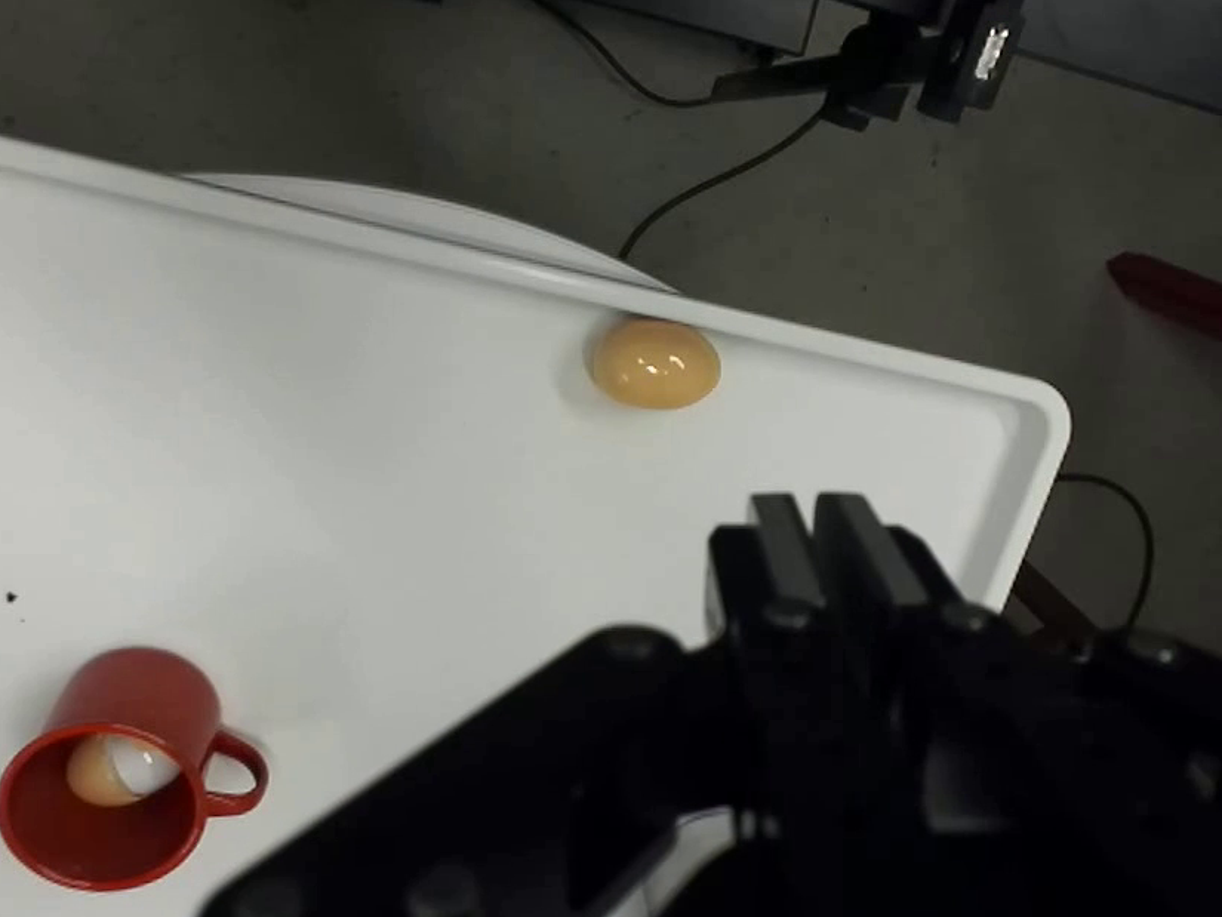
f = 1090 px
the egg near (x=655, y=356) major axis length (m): 0.065
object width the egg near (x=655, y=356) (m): 0.044
